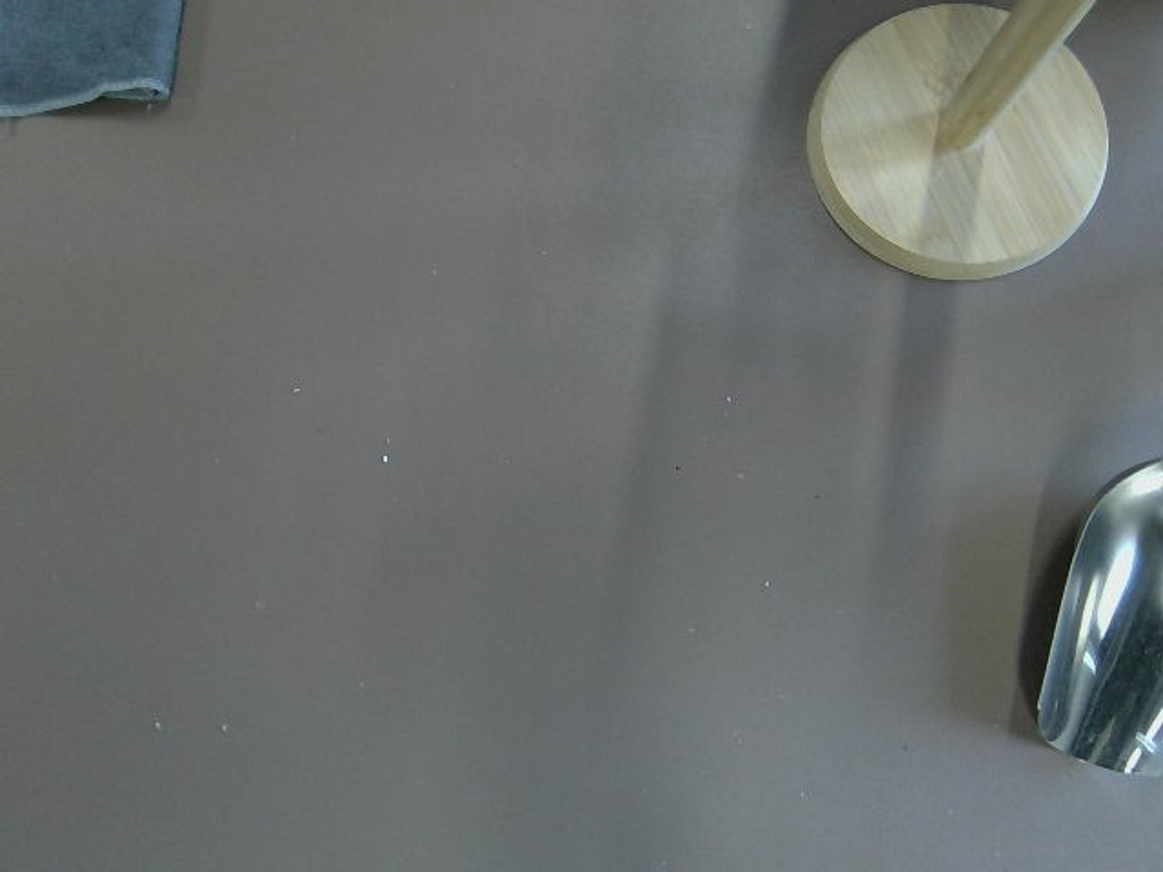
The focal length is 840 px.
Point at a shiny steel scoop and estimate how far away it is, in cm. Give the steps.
Pixel: (1100, 703)
Opposite edges: (1100, 498), (1100, 765)
Size in the image = 765 − 498 = 267 px
Real size ≈ 11.9 cm
Distance = focal length × real size / size in the image = 840 × 11.9 / 267 = 37.4 cm
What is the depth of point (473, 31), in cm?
46.9
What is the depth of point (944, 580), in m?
0.401
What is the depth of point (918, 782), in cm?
38.7
